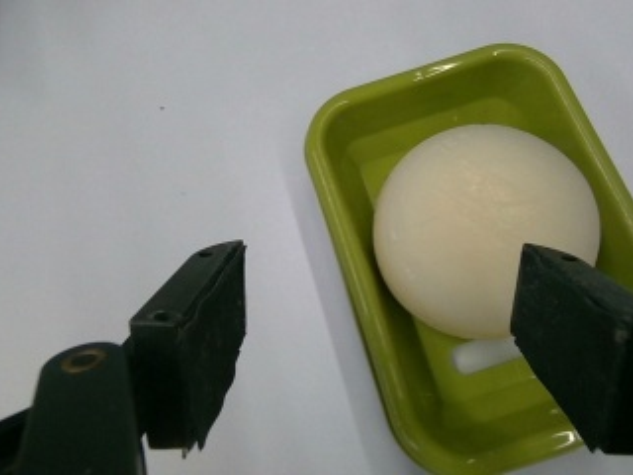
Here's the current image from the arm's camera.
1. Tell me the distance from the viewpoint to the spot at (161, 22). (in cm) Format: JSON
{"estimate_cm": 22.2}
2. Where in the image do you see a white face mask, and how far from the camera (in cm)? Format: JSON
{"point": null, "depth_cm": null}
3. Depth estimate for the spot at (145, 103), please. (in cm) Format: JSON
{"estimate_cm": 20.9}
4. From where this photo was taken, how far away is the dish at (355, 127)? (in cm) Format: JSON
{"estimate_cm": 15.9}
